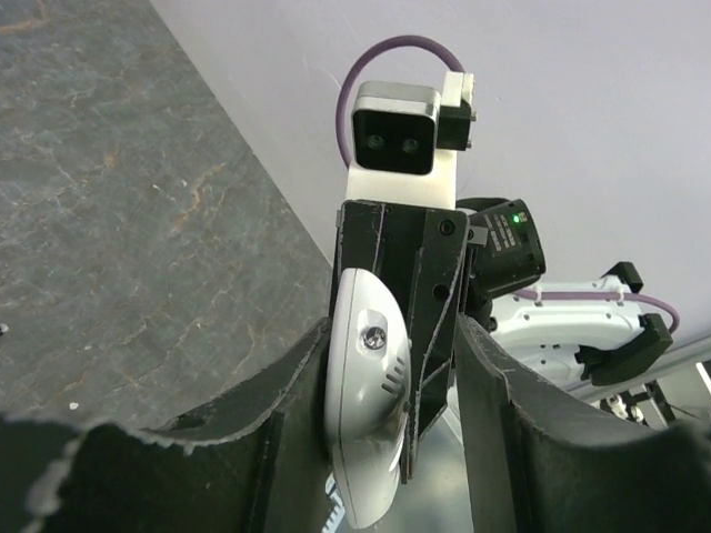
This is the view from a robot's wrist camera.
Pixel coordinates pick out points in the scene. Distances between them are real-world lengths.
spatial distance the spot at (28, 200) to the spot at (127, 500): 53.9 centimeters
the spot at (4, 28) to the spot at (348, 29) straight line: 43.6 centimeters
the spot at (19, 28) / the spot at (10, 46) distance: 3.5 centimeters
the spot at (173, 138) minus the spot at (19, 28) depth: 10.8 centimeters
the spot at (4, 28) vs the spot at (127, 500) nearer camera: the spot at (127, 500)
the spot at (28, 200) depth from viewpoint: 48.7 centimeters
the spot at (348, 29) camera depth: 76.0 centimeters
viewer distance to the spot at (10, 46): 55.9 centimeters
